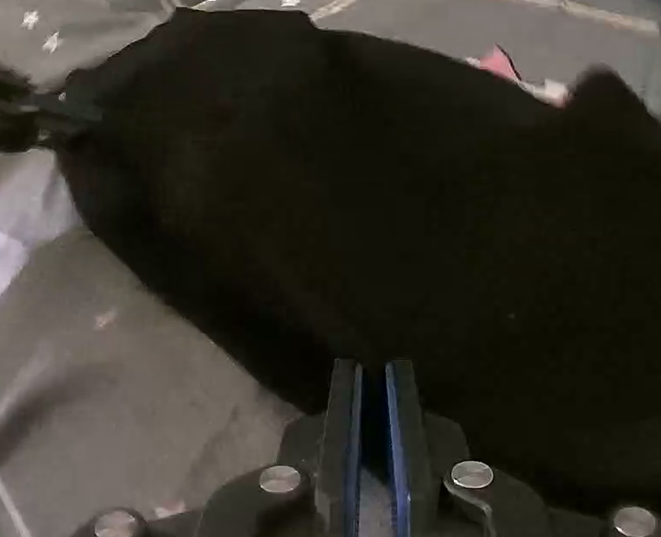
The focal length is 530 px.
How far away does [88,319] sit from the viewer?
191 mm

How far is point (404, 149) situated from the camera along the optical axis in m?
0.16

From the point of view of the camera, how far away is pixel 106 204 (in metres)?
0.21

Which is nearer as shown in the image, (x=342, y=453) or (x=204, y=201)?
(x=342, y=453)

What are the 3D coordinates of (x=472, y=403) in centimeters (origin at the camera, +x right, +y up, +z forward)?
(3.2, -3.1, 11.7)

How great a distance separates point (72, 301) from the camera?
7.85 inches

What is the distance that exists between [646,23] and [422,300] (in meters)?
0.26

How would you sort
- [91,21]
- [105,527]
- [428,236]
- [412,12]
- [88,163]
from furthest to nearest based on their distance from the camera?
1. [91,21]
2. [412,12]
3. [88,163]
4. [428,236]
5. [105,527]

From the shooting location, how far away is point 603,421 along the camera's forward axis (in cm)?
10.6

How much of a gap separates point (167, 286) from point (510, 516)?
0.15 m

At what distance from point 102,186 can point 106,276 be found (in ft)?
0.13

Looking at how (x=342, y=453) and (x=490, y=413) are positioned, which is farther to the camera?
(x=490, y=413)

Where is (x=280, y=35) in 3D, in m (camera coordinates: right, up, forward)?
(-0.024, 0.104, 0.223)

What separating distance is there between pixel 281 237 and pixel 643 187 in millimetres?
106

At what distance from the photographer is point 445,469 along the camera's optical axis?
0.08m

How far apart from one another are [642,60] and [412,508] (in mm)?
251

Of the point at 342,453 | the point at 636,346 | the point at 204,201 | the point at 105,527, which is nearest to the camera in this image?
the point at 105,527

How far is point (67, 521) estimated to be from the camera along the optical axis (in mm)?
148

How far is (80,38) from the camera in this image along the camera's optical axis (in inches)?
14.43

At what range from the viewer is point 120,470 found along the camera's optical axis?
15.3cm

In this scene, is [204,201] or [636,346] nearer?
[636,346]

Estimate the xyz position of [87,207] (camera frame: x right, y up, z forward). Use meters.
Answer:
(-0.108, 0.025, 0.217)

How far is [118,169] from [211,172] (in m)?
0.06
